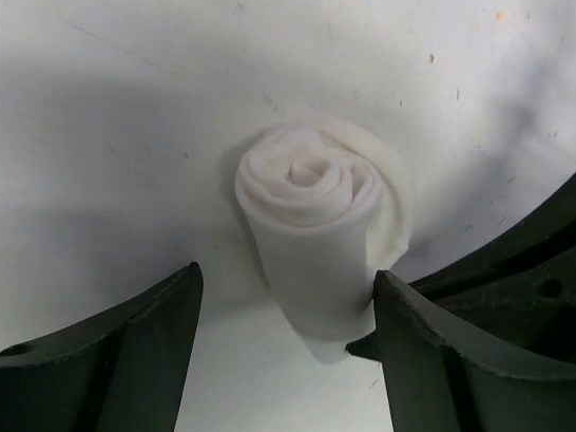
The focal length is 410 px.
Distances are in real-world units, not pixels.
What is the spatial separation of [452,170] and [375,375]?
12.6 centimetres

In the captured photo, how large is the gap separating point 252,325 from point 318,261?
56 mm

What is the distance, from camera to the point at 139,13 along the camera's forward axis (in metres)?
0.12

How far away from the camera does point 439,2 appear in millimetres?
165

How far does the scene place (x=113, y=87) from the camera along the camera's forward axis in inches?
4.71

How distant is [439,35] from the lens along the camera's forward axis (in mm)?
171

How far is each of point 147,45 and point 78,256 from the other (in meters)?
0.07

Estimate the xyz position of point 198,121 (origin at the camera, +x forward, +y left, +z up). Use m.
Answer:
(0.135, 0.029, 0.030)

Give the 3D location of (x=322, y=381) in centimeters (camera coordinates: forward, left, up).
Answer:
(21.6, -1.8, -8.8)

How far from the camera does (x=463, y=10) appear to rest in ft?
0.57

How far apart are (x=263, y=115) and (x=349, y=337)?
9.2cm

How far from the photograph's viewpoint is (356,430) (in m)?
0.25

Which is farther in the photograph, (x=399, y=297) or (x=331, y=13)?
(x=331, y=13)

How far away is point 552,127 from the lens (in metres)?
0.24

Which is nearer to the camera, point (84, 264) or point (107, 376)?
point (107, 376)

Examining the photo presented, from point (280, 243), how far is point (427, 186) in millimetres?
98

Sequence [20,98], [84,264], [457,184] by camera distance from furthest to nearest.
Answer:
[457,184]
[84,264]
[20,98]

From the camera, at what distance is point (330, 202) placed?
0.13 m

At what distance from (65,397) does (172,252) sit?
3.24 inches

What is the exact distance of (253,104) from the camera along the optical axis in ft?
0.47

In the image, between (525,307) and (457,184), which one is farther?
(457,184)

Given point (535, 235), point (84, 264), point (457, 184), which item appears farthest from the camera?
point (457, 184)

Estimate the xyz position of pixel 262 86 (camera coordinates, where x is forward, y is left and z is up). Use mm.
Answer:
(141, 9, 44)
